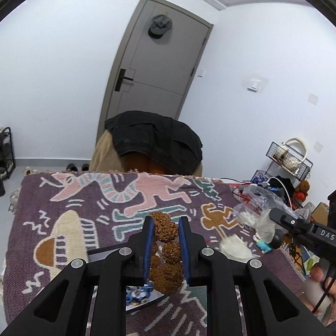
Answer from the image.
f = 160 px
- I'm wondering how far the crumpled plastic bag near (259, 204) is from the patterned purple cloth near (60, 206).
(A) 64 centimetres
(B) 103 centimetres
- (A) 64 centimetres
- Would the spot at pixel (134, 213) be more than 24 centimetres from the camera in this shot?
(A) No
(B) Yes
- (B) Yes
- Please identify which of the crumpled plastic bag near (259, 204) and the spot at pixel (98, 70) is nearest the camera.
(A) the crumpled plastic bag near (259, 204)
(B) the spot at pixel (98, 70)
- (A) the crumpled plastic bag near (259, 204)
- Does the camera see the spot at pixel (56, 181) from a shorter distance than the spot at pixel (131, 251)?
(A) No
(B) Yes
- (A) No
